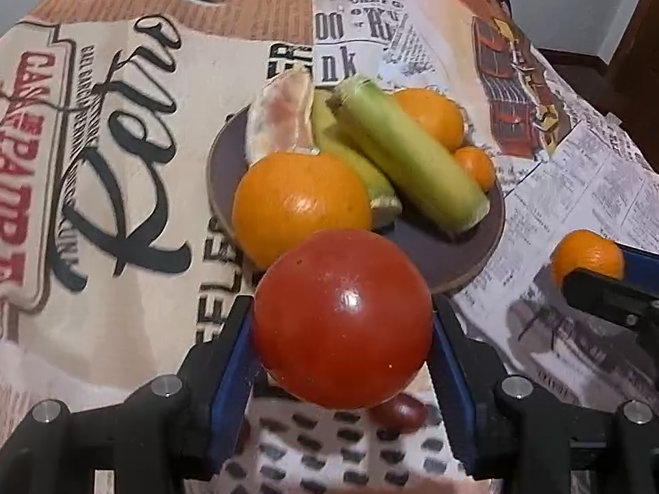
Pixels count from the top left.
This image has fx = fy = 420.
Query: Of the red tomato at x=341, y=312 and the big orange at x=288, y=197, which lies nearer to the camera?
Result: The red tomato, it seems.
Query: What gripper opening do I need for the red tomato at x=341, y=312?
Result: Just about 4.8 centimeters.
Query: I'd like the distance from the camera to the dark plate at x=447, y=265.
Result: It's 23.2 centimeters away.
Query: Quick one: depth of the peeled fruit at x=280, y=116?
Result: Approximately 26.5 centimeters.
